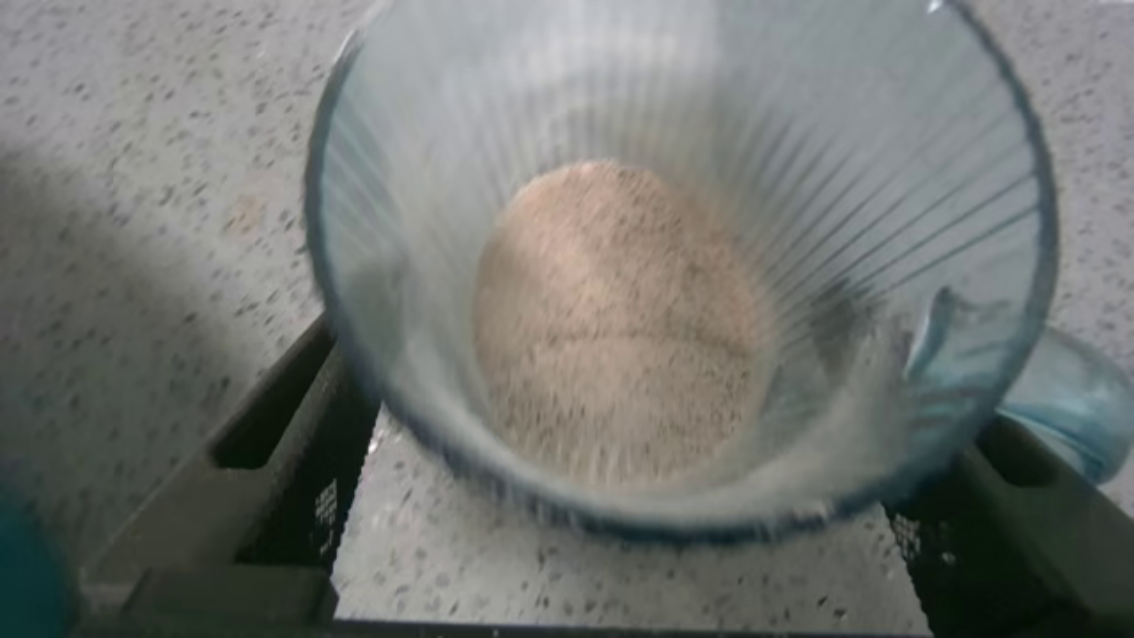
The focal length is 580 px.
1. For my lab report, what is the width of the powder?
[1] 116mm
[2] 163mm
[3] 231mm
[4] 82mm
[4] 82mm
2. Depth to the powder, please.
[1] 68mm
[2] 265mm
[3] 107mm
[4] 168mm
[4] 168mm
